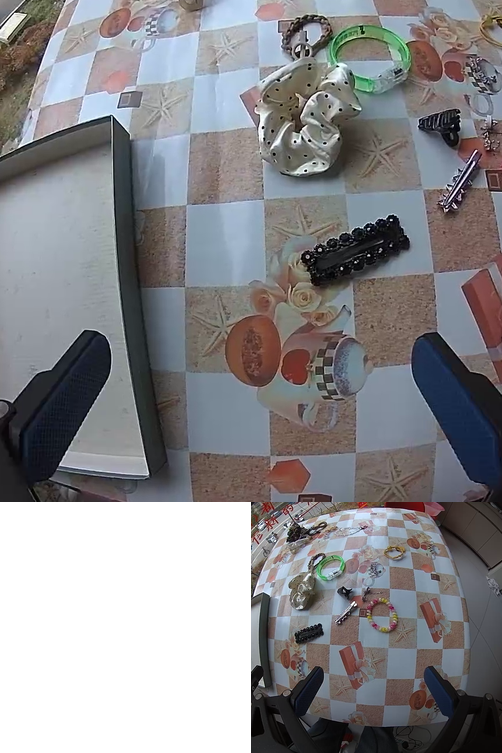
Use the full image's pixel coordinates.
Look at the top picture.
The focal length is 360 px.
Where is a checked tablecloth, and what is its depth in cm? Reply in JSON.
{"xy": [396, 311], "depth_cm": 25.2}
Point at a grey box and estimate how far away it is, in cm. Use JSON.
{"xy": [45, 292], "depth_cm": 28.9}
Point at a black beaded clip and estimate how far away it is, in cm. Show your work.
Location: (354, 249)
Edges: (346, 232), (363, 270)
Size in pixels = sqrt((363 - 346)^2 + (270 - 232)^2) = 42 px
True size ≈ 3.1 cm
Distance from the camera = focal length * true size / size in pixels = 360 * 3.1 / 42 = 26.6 cm
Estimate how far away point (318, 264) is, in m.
0.264
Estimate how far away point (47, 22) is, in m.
1.602
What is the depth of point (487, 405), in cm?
6.6
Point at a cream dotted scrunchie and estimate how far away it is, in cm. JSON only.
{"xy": [305, 118], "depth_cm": 26.6}
